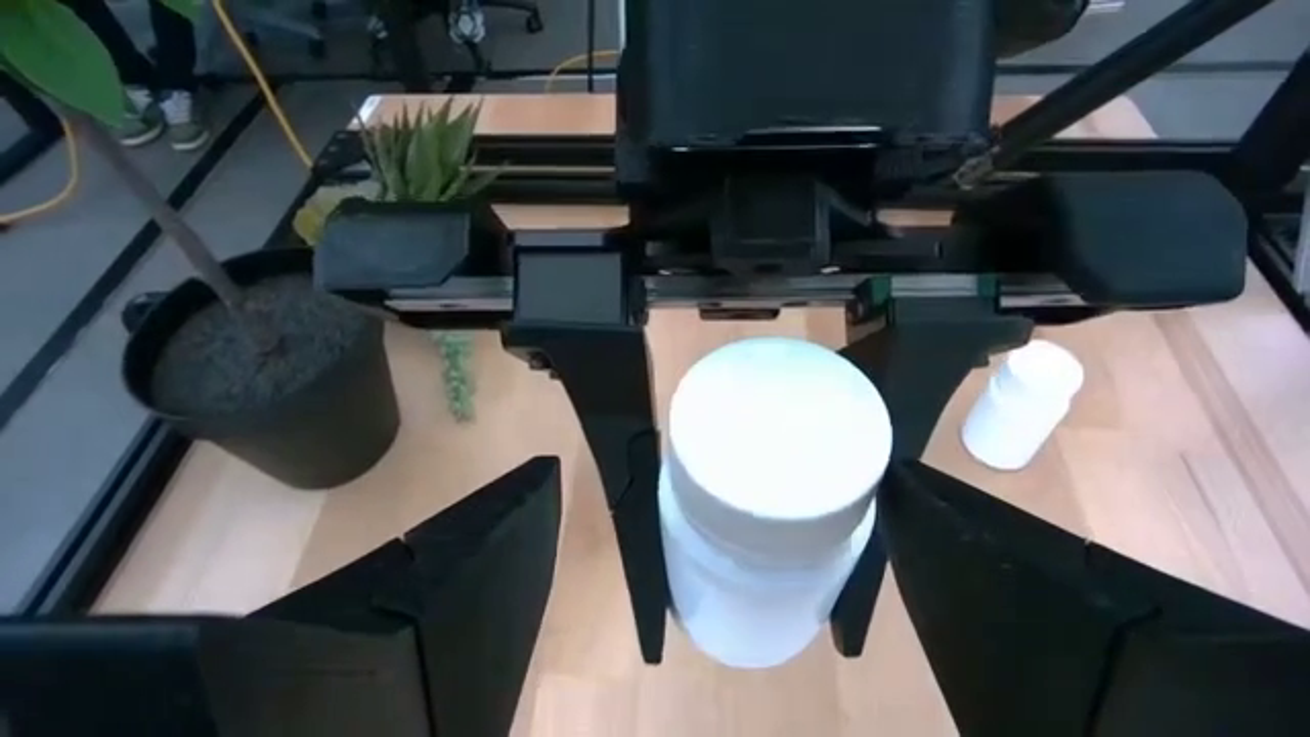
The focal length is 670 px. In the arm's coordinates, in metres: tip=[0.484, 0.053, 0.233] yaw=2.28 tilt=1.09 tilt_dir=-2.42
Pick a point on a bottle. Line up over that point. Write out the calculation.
Bottle: at (780, 422)
Spot straight below the gripper: (722, 491)
Error right in the image: about 0.008 m
Error up in the image: about 0.002 m
Image right, in the arm's axes = (cos(yaw), sin(yaw)) = (cos(2.28), sin(2.28)) = (-0.651, 0.759)
Image up, in the arm's axes = (-sin(yaw), cos(yaw)) = (-0.759, -0.651)
Move = error right * image right + error up * image up = 0.008 * (-0.651, 0.759) + 0.002 * (-0.759, -0.651) = (-0.007, 0.005) m
Target = tip + move = (0.484, 0.053) + (-0.007, 0.005) = (0.477, 0.058) m
Length of the move = sqrt((-0.007)^2 + 0.005^2) = 0.009 m
Lined up before moving (within 0.02 m)? 0.009 < 0.02, so yes
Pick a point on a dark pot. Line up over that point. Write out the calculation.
Dark pot: at (316, 437)
Spot straight below the gripper: (722, 491)
Error right in the image: about -0.186 m
Error up in the image: about 0.139 m
Image right, in the arm's axes = (cos(yaw), sin(yaw)) = (cos(2.28), sin(2.28)) = (-0.651, 0.759)
Image up, in the arm's axes = (-sin(yaw), cos(yaw)) = (-0.759, -0.651)
Move = error right * image right + error up * image up = -0.186 * (-0.651, 0.759) + 0.139 * (-0.759, -0.651) = (0.016, -0.232) m
Target = tip + move = (0.484, 0.053) + (0.016, -0.232) = (0.500, -0.179) m
Length of the move = sqrt(0.016^2 + (-0.232)^2) = 0.233 m
Lined up before moving (within 0.02 m)? 0.233 >= 0.02, so no
